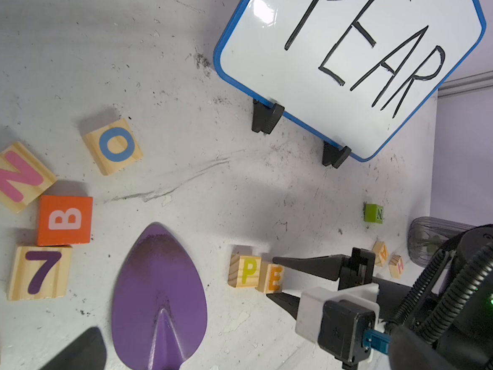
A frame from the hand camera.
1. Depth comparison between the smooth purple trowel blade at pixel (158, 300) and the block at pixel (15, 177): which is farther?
The smooth purple trowel blade
